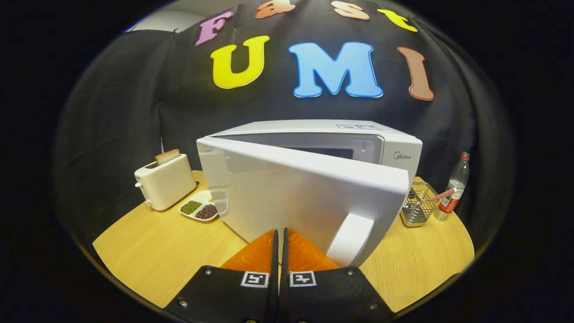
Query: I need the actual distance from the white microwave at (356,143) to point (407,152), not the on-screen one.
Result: 0.081 m
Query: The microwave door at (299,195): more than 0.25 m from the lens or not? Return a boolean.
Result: false
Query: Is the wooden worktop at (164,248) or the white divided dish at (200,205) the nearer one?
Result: The wooden worktop.
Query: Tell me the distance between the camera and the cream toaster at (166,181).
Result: 0.408 m.
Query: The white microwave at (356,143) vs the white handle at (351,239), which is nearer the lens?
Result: The white handle sits closer.
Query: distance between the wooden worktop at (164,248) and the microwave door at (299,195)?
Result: Roughly 0.392 m.
